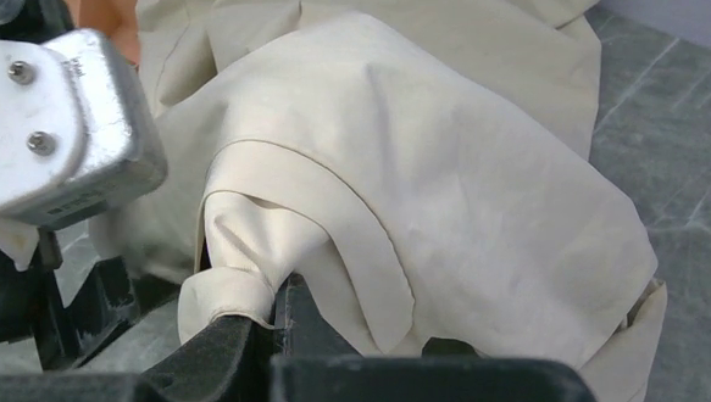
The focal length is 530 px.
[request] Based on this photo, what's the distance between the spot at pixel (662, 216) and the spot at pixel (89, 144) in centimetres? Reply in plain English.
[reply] A string stretched from the spot at pixel (662, 216) to the spot at pixel (89, 144) would measure 53 cm.
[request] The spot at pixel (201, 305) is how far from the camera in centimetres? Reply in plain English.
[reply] Looking through the camera, the spot at pixel (201, 305) is about 12 cm away.
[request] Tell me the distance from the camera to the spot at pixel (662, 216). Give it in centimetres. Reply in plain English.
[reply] Looking through the camera, the spot at pixel (662, 216) is about 53 cm away.
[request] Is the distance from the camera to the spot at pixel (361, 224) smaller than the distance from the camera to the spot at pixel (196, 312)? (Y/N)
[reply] N
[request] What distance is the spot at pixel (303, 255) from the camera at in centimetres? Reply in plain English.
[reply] The spot at pixel (303, 255) is at a depth of 15 cm.
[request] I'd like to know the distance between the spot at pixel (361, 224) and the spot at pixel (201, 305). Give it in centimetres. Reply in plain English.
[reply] Measured in 3D, the distance from the spot at pixel (361, 224) to the spot at pixel (201, 305) is 6 cm.
